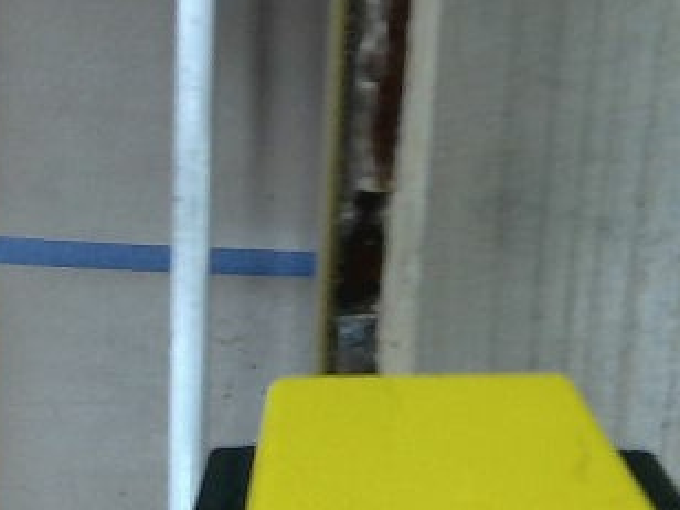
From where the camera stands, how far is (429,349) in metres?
0.27

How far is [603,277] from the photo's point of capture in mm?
262

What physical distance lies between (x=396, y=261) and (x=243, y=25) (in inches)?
7.11

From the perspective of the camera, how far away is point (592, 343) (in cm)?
26.7

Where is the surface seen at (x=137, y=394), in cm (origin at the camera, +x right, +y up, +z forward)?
(-7.8, -5.3, 40.4)

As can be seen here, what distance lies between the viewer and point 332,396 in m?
0.15

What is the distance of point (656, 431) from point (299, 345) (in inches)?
6.32

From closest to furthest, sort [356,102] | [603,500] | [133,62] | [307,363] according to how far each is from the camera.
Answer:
[603,500] → [356,102] → [133,62] → [307,363]

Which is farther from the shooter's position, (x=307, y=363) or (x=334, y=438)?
(x=307, y=363)

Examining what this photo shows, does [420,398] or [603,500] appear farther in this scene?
[420,398]

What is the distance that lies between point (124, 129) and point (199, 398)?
0.17m

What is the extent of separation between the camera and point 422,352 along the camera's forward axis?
0.875ft

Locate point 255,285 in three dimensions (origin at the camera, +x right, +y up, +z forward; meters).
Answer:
(-0.032, -0.011, 0.392)

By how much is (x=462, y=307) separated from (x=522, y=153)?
0.04m

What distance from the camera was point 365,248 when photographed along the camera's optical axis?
20.5 centimetres

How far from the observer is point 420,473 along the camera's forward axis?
13.3 centimetres

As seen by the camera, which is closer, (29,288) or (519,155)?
(519,155)

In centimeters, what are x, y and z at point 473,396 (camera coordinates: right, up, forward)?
(1.9, -2.0, 15.2)

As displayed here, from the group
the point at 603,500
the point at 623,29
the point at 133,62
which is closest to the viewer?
the point at 603,500

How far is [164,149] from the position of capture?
37.6cm

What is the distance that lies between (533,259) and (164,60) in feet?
0.56

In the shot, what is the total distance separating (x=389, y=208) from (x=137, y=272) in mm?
206

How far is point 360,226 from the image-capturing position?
0.20 metres
